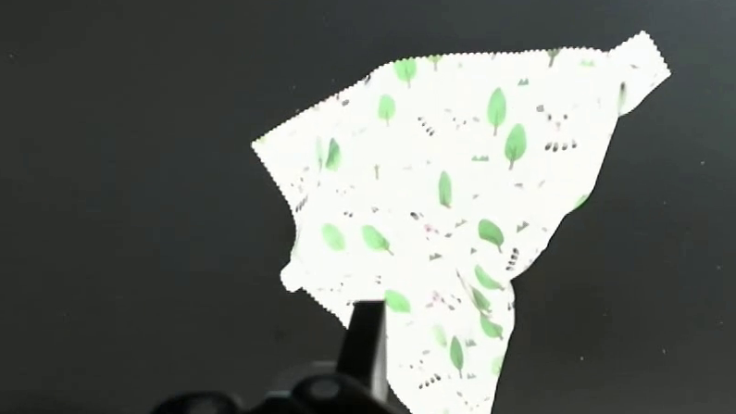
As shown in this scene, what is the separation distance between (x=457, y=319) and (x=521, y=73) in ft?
0.451

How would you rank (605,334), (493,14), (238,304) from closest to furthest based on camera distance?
(493,14) < (605,334) < (238,304)

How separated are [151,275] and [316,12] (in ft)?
0.688

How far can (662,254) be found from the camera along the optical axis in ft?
1.140

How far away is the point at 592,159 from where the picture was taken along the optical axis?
325mm

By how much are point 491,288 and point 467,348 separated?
1.73 inches

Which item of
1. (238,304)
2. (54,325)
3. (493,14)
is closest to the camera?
(493,14)

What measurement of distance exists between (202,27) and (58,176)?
15.0 cm

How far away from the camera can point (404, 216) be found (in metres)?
0.373

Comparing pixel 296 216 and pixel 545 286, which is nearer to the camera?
pixel 545 286

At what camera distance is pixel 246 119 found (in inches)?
16.10

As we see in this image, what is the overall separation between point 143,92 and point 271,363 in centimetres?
18.7

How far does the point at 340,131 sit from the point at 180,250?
147 millimetres

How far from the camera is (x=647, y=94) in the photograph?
327 millimetres

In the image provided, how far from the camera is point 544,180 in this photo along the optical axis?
0.332 m

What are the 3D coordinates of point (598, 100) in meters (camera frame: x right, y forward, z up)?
(0.110, 0.318, 0.051)

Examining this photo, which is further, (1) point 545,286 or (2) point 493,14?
(1) point 545,286

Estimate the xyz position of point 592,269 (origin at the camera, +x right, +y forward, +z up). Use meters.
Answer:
(0.124, 0.363, -0.034)

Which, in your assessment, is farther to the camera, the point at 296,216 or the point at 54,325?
the point at 54,325

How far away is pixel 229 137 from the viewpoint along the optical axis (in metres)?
0.417

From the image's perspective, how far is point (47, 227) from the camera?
19.07 inches

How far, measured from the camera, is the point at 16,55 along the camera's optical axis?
1.475ft

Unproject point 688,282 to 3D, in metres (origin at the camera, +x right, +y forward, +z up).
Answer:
(0.172, 0.347, -0.040)
